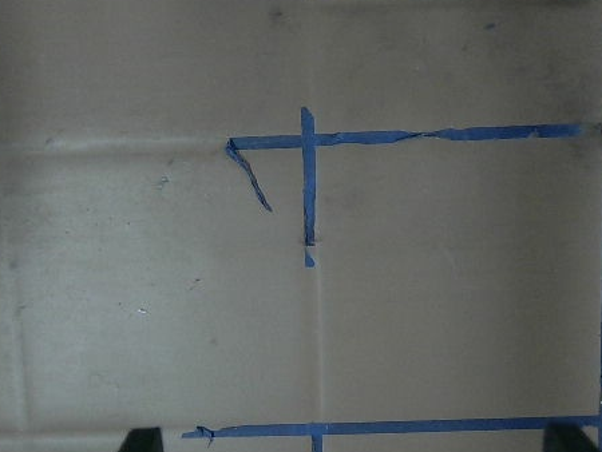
Prompt: distance camera the point at x=388, y=449
(in centimetres)
Response: 52.5 cm

Prompt: Judging from the image, how far is the point at x=40, y=298 from the point at x=8, y=100 (centimetres)?
Response: 16.1 cm

Prompt: Is it more than 40 cm from the camera to the point at x=40, y=298? Answer yes or no.
Response: yes

Prompt: what depth is the point at x=537, y=383 at
(in centimetres)
Response: 51.5 cm

Prompt: how far is it the point at x=60, y=51 to the point at x=336, y=236
(in centimetres)
Response: 26.2 cm

Prompt: depth of the point at x=428, y=64
(in centimetres)
Response: 48.4 cm

